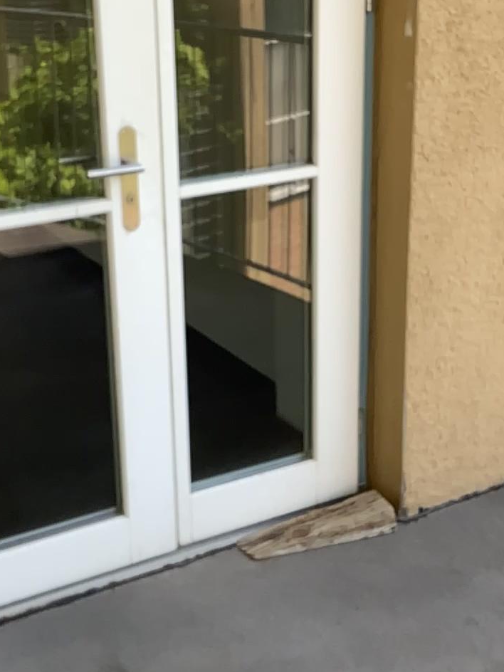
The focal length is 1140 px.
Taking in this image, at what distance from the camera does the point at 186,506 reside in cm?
284

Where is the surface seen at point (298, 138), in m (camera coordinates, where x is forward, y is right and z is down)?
(2.73, 0.11, -0.48)

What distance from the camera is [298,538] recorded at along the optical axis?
2911 millimetres

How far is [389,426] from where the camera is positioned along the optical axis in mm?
2935

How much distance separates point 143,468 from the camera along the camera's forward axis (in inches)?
108

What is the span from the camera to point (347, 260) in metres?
2.80

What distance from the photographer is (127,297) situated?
2.56 metres

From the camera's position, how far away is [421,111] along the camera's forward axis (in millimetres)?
2620

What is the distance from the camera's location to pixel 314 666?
2423 millimetres

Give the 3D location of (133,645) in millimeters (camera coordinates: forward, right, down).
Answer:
(2502, -257, 665)

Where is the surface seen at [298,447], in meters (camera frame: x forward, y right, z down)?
(3.02, 0.12, 0.29)

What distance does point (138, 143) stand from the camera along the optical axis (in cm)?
245
